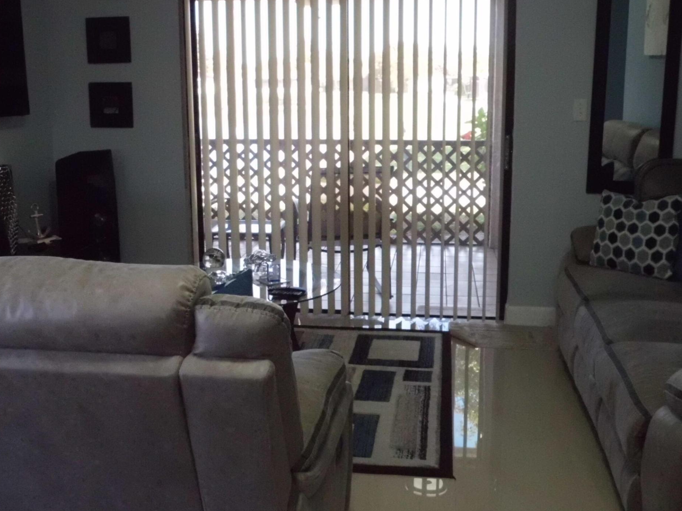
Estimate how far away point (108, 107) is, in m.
4.522
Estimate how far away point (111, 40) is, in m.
4.450
